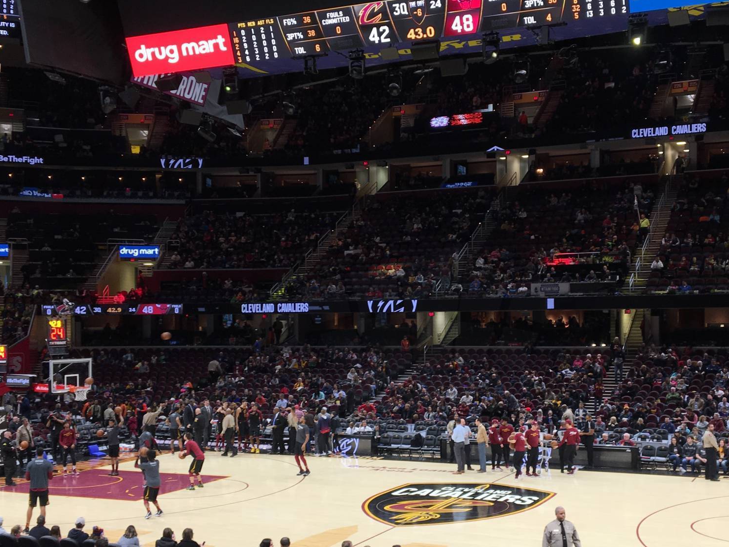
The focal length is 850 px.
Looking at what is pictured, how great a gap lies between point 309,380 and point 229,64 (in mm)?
22456

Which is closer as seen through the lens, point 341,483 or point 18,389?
point 341,483

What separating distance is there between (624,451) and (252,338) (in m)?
22.5

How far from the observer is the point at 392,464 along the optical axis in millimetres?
24292

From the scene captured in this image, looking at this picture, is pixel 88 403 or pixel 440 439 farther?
pixel 88 403

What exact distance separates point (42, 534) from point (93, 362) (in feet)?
93.5

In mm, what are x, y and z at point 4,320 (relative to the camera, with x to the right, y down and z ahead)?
(-17032, 2274, 41889)

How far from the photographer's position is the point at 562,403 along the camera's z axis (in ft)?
89.0

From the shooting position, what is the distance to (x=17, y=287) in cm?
4459

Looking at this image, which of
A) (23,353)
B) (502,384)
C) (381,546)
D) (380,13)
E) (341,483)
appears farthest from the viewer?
(23,353)

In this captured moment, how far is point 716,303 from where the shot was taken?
29.6 meters

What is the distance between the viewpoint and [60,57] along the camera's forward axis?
437 inches

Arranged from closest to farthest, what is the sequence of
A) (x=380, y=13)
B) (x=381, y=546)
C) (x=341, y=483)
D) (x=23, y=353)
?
(x=380, y=13), (x=381, y=546), (x=341, y=483), (x=23, y=353)

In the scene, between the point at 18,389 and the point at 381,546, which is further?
the point at 18,389

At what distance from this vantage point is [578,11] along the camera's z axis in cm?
1079

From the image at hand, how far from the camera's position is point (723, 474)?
21141 mm

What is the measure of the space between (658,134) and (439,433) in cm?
1657

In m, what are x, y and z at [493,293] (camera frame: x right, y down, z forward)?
(5.24, 0.80, 34.31)

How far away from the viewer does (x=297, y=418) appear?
25297mm

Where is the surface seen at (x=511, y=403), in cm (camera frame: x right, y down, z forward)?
(475, 421, 2706)

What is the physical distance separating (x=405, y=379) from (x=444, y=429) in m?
6.34

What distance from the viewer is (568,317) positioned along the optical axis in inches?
1490

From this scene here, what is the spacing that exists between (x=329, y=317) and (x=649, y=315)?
16.4m
